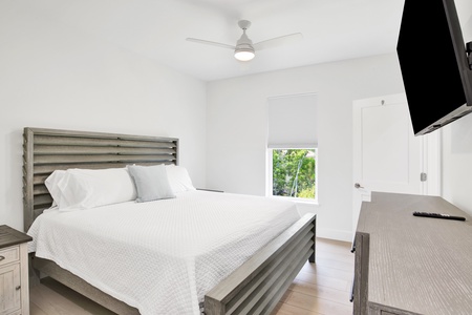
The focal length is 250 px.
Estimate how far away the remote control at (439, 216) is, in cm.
131.8
